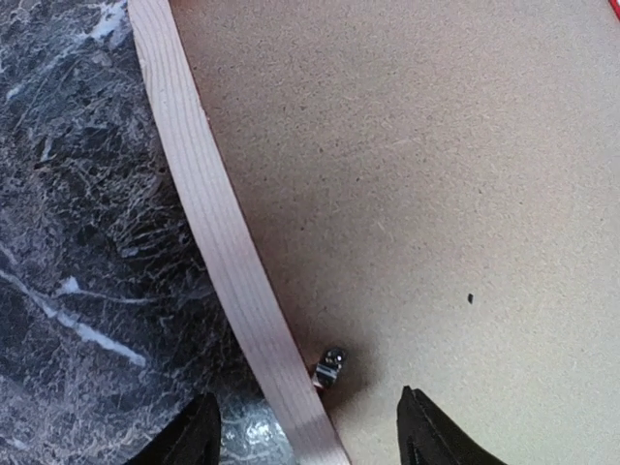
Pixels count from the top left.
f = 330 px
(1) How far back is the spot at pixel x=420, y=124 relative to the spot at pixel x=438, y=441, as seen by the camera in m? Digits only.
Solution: 0.057
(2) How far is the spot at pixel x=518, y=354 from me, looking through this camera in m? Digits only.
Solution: 0.121
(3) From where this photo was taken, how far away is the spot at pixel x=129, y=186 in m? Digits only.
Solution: 0.109
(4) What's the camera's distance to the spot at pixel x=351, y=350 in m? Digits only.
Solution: 0.114
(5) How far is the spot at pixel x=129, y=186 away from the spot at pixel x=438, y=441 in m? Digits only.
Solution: 0.123
